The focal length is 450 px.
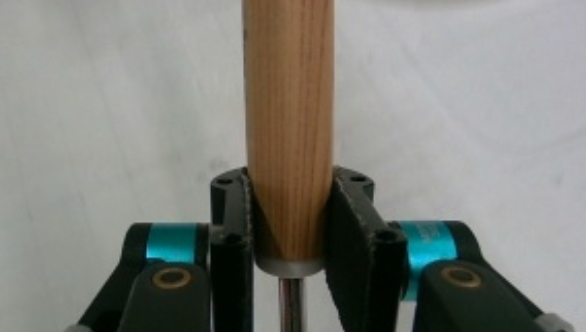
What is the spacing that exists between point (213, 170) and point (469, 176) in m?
0.11

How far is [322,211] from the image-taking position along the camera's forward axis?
95 millimetres

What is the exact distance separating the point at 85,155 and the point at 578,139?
0.23 m

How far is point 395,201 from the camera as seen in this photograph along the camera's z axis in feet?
0.66

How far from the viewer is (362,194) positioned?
0.09 metres

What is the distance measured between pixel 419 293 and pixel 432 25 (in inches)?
8.03

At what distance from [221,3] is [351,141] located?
0.11 meters

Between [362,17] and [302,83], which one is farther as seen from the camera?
[362,17]

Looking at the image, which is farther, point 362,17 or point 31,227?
point 362,17

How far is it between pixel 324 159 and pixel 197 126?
0.13m

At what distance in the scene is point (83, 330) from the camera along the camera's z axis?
0.06 metres

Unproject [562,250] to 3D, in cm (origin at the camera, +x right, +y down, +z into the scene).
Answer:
(10.9, 3.5, 19.5)

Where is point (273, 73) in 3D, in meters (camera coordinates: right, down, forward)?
(-0.004, -0.017, 0.085)

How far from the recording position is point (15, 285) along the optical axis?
17.6cm

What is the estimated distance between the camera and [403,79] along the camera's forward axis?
231 millimetres

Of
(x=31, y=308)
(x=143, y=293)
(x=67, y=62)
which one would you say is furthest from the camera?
(x=67, y=62)

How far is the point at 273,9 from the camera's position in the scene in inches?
3.23

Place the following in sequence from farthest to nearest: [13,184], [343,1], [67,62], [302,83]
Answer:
[343,1] > [67,62] > [13,184] > [302,83]

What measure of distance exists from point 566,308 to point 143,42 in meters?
0.23

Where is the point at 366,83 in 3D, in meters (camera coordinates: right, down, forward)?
(0.035, -0.040, 0.229)

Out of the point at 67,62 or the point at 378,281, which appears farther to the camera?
the point at 67,62

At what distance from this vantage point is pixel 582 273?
0.19 m

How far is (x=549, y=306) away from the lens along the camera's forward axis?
0.18m
